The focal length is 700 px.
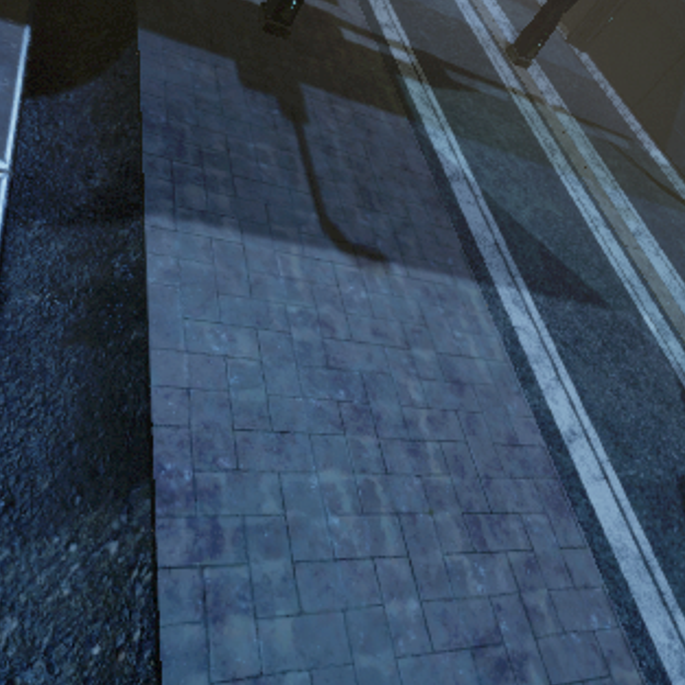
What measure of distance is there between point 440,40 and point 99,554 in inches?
544

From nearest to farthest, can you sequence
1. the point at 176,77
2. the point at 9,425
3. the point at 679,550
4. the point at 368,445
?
1. the point at 9,425
2. the point at 368,445
3. the point at 679,550
4. the point at 176,77

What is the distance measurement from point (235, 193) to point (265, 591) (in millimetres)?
4874

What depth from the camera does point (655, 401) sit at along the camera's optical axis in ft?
35.9

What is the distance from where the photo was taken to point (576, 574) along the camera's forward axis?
26.4 feet

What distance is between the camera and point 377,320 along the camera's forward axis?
8.83 meters

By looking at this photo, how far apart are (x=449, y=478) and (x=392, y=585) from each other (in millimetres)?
1512

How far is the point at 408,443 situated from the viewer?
7.91 metres

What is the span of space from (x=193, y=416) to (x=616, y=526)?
535cm

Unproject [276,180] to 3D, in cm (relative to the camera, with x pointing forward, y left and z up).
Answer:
(949, 90, 227)

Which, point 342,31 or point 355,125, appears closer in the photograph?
point 355,125

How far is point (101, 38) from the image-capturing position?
10.4 meters

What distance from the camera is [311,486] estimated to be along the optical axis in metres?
6.98

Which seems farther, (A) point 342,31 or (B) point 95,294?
(A) point 342,31

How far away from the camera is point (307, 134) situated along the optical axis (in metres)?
10.6

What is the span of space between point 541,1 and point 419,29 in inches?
395

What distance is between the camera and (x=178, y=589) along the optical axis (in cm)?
584

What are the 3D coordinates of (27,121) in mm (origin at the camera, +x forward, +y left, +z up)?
(9291, 4280, 3034)

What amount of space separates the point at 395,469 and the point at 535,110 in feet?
38.3

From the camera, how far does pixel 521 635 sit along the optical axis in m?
7.21

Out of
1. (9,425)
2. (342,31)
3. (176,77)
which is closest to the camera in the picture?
(9,425)

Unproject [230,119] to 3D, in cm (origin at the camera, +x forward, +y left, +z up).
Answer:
(980, 161, 325)

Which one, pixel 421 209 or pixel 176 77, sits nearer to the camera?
pixel 176 77
